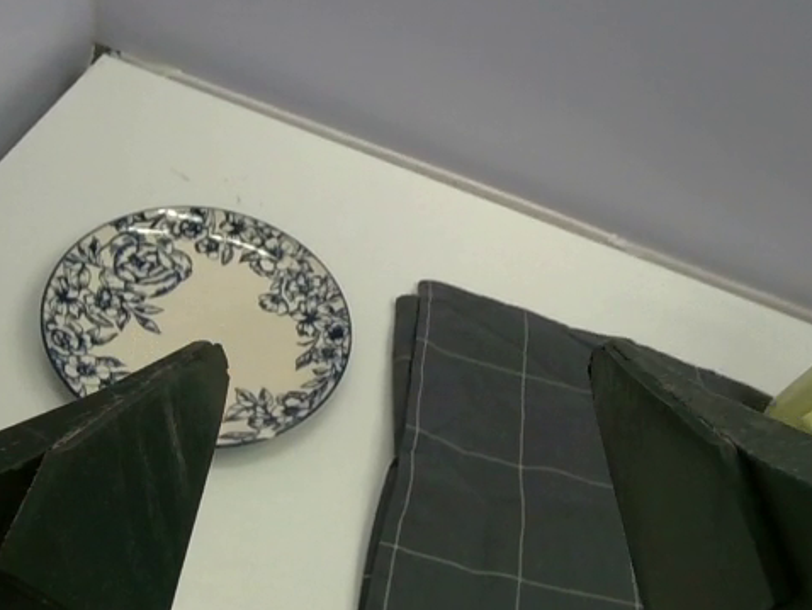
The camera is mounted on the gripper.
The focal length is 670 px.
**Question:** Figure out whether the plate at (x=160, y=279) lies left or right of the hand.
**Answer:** left

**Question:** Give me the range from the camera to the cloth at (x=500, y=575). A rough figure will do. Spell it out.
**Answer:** forty-five centimetres

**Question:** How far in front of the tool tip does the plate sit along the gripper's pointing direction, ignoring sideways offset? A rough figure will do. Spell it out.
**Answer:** twenty-four centimetres

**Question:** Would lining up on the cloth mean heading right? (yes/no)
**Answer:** yes

